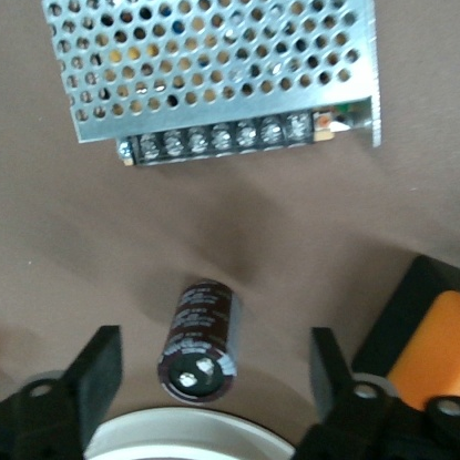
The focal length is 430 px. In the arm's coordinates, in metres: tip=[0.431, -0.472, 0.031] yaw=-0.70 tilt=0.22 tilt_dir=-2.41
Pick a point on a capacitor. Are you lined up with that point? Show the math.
Capacitor: at (202, 341)
Spot straight below the gripper: (214, 361)
Error right in the image ≈ -0.005 m
Error up in the image ≈ 0.013 m
Image right, in the arm's axes = (cos(yaw), sin(yaw)) = (cos(-0.70), sin(-0.70)) = (0.765, -0.644)
Image up, in the arm's axes = (-sin(yaw), cos(yaw)) = (0.644, 0.765)
Move = error right × image right + error up × image up = -0.005 × (0.765, -0.644) + 0.013 × (0.644, 0.765) = (0.005, 0.013) m
Goal = tip + move = (0.431, -0.472) + (0.005, 0.013) = (0.436, -0.459) m
Distance to move = √(0.005² + 0.013²) = 0.014 m
Lined up (within 0.02 m)? 0.014 < 0.02, so yes
